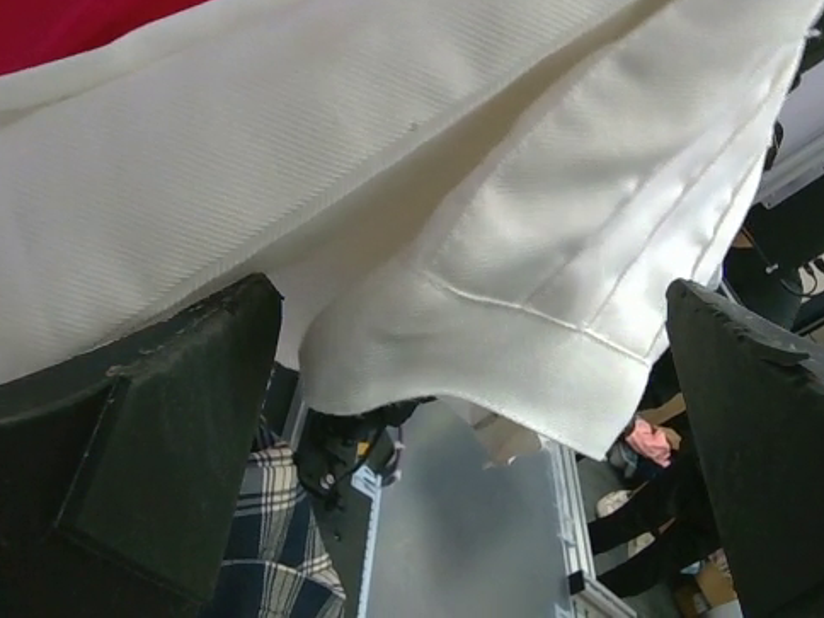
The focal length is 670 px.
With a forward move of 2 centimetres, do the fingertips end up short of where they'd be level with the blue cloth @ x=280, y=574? Nope
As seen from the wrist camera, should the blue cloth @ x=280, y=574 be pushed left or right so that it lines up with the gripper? right
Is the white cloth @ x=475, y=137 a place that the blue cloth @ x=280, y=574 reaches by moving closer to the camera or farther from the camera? closer
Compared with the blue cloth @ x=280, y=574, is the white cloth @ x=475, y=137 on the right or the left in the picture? right
